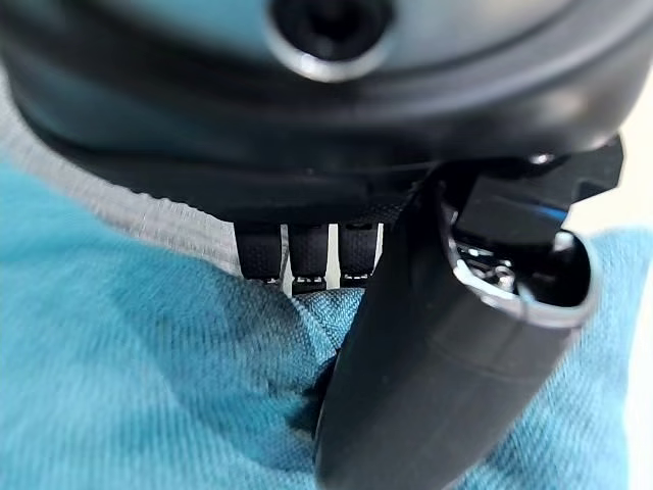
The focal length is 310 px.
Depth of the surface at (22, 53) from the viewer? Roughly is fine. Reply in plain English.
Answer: Seen from the camera, the surface at (22, 53) lies at a depth of 0.04 m.
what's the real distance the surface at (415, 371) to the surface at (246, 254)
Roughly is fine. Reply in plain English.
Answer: From the surface at (415, 371) to the surface at (246, 254) it is 0.08 m.
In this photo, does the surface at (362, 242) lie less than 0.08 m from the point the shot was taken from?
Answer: No.
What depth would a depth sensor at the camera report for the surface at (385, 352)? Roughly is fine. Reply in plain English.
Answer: Looking through the camera, the surface at (385, 352) is about 0.06 m away.
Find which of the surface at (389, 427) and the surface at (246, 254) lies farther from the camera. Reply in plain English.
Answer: Measured from the camera, the farther of the surface at (389, 427) and the surface at (246, 254) is the surface at (246, 254).
